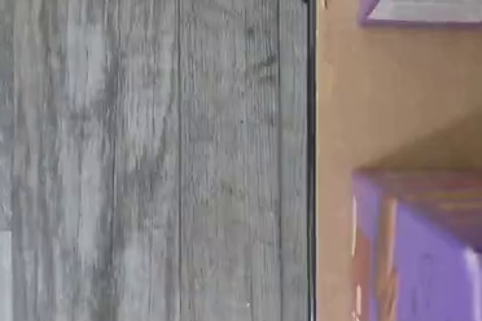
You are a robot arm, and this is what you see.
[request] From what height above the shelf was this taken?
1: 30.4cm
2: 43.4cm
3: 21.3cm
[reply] 1
